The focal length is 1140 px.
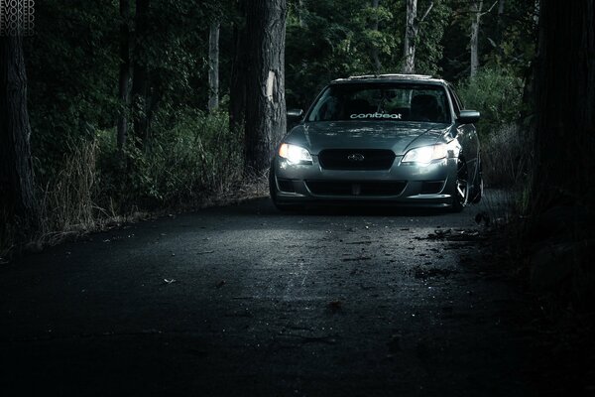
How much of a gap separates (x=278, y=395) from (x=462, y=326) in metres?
1.94

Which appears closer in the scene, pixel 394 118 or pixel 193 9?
pixel 394 118

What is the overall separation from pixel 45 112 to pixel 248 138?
224 inches

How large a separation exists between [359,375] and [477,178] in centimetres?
1018

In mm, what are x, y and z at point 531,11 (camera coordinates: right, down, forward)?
(2582, -2067, 12602)

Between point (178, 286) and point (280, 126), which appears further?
point (280, 126)

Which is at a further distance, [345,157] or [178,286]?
[345,157]

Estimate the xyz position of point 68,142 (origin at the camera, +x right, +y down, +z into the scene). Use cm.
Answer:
(-312, -76, 1555)

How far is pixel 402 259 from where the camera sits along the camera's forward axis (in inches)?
392

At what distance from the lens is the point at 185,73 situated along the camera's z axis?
21172 mm

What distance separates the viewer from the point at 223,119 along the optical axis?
72.8ft

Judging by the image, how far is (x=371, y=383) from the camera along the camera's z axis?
5.61m

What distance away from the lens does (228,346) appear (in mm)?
6492

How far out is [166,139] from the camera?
20719 millimetres

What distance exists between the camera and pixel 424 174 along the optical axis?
1390 centimetres

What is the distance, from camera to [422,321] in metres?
7.15

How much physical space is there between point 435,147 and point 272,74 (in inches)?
291

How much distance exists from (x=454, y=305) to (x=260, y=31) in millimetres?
13652

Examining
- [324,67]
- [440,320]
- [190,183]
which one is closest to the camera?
[440,320]

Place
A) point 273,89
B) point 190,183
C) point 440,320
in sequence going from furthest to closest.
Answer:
point 273,89
point 190,183
point 440,320

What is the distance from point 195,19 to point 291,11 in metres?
18.3

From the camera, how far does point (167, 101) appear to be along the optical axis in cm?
2177

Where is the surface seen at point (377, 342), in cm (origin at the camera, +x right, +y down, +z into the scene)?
(46, 83, 655)
